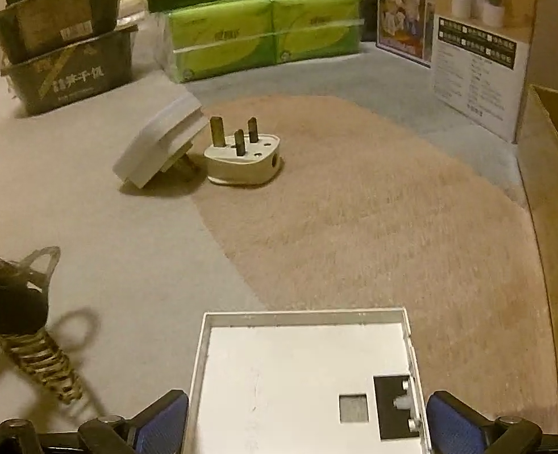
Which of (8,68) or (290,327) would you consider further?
(8,68)

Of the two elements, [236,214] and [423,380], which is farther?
[236,214]

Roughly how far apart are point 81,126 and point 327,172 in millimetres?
302

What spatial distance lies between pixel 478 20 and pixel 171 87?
352 millimetres

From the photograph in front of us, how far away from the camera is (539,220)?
8.38 inches

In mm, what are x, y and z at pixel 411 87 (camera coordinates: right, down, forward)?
(142, -158, 439)

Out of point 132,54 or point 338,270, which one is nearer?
point 338,270

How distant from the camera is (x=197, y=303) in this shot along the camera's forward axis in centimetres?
20.1

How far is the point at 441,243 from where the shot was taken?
0.22 metres

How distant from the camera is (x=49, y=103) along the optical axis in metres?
0.52

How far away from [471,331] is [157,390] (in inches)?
5.49

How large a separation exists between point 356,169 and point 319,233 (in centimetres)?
7.8

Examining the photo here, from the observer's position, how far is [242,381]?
140mm

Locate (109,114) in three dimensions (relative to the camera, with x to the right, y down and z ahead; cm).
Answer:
(-19.4, -13.4, 45.3)

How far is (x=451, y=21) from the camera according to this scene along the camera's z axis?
1.156 feet

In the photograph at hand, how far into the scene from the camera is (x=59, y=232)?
26.5 centimetres

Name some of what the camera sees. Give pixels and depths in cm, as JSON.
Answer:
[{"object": "white square cover plate", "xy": [299, 385], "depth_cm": 13.8}, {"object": "clip", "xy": [37, 356], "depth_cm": 15.1}]

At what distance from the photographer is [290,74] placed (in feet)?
1.62
